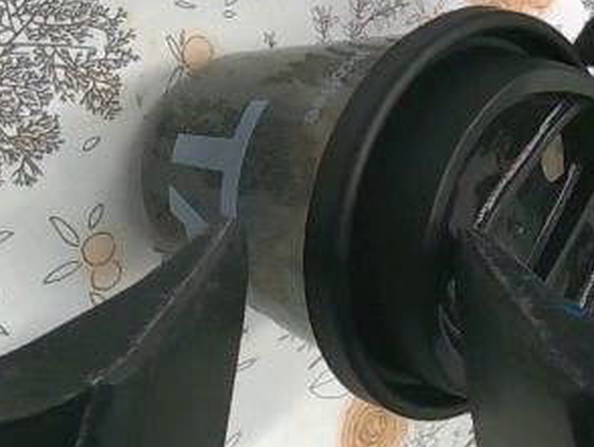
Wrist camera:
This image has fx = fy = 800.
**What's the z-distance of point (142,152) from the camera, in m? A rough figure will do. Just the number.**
0.22

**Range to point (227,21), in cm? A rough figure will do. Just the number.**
23

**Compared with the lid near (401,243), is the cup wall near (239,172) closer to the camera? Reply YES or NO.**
NO

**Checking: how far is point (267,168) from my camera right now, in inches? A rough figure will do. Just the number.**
6

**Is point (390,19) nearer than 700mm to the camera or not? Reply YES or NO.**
YES

